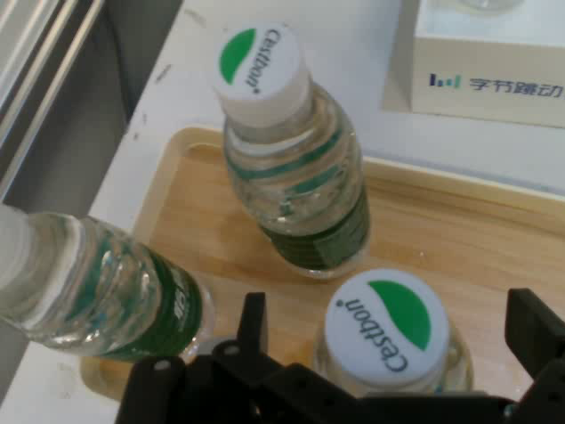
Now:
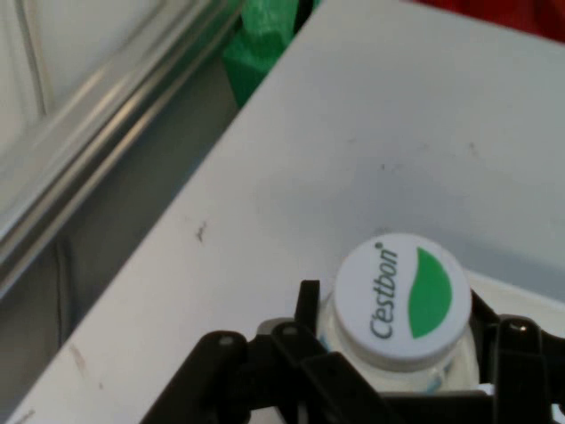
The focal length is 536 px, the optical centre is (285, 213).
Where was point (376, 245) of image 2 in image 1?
moved
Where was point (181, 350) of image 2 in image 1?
out of view
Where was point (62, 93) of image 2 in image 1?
out of view
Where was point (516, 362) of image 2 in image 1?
on the gripper
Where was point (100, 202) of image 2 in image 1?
out of view
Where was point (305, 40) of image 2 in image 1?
out of view
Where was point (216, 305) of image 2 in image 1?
out of view
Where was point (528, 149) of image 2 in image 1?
out of view
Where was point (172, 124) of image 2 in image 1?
out of view
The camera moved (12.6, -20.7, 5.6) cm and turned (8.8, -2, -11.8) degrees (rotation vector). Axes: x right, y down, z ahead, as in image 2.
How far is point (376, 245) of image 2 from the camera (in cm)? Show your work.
In image 1: it moved, so can't triangulate
Depth by eye ≈ 15.7 cm
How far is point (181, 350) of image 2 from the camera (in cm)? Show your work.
In image 1: out of view, so can't triangulate
Depth by eye ≈ 39.8 cm
